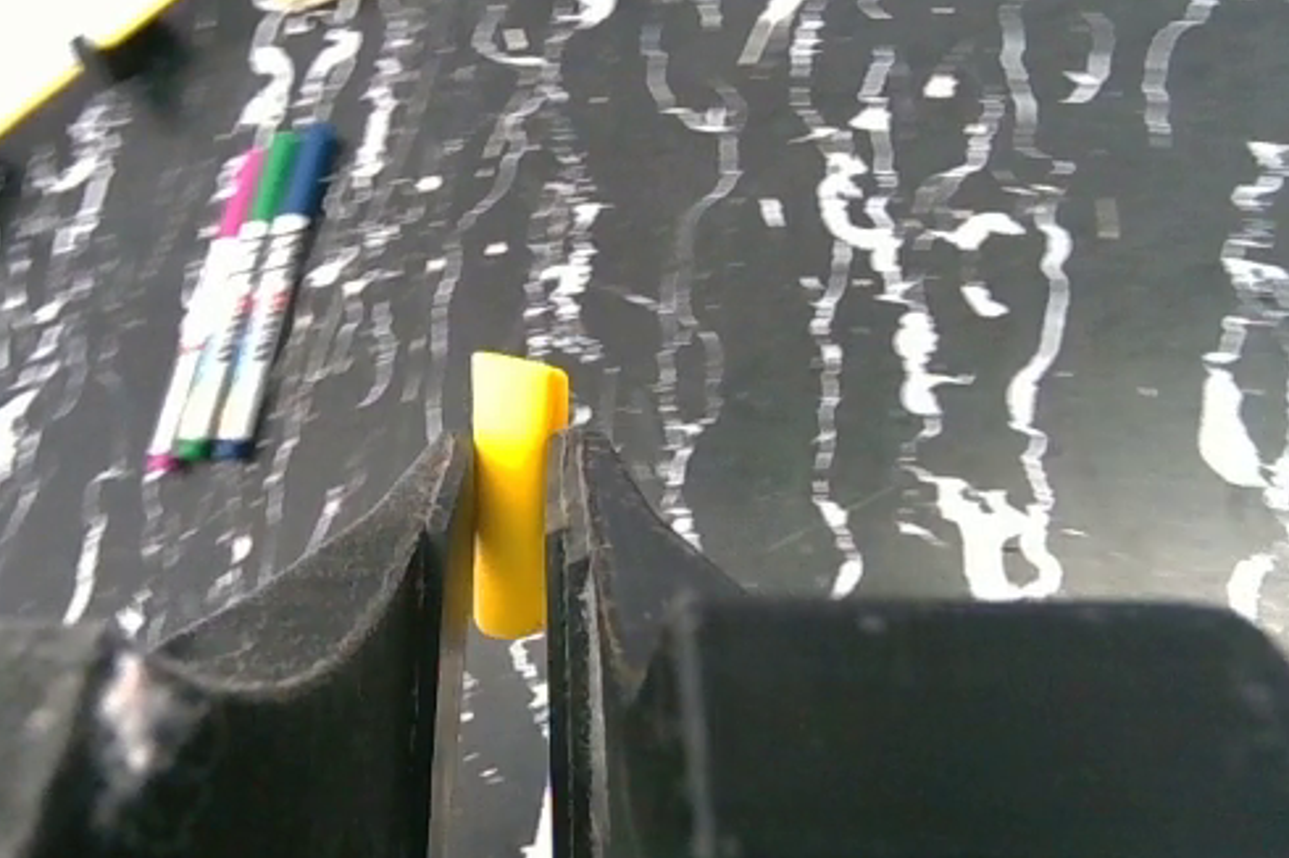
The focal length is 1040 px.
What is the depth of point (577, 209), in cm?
35.3
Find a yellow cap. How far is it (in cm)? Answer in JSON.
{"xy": [519, 401], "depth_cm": 14.2}
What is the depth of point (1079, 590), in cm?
23.6
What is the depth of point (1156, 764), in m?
0.031
